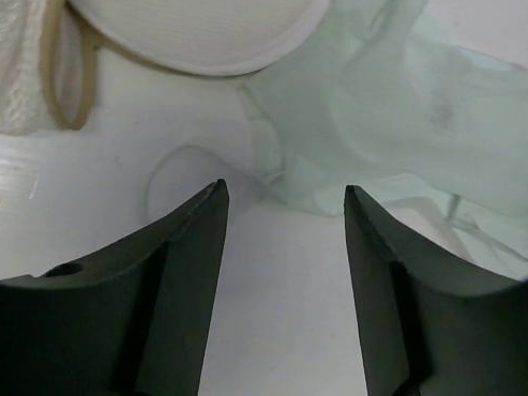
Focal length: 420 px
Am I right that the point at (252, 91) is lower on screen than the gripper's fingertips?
nope
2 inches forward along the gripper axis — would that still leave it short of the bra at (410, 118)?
yep
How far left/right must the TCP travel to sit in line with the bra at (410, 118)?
right: 8.4 centimeters
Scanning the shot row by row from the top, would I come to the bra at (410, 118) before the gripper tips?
yep
